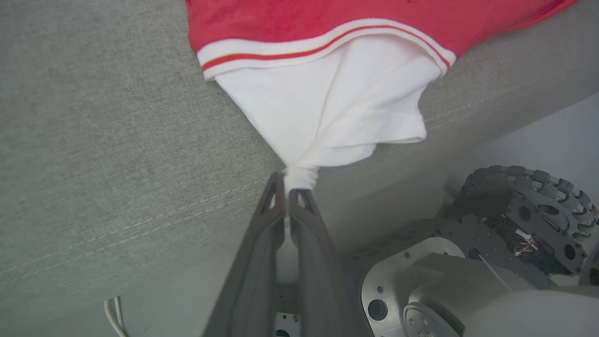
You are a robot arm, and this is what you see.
Estimate the distance between the camera and the spot at (x=456, y=98). In cm, please. Digits only.
18.1

the spot at (x=529, y=26) vs the spot at (x=129, y=183), which is further away
spot at (x=529, y=26)

Along the viewing direction, how far away is the spot at (x=294, y=43)? In cm, please. Digits only.
13.9

Next, the distance between the spot at (x=529, y=26) and the spot at (x=330, y=66). In cm, please. Digits only.
18.5

Estimate depth: the spot at (x=330, y=66). In cm, please. Digits only.
14.5

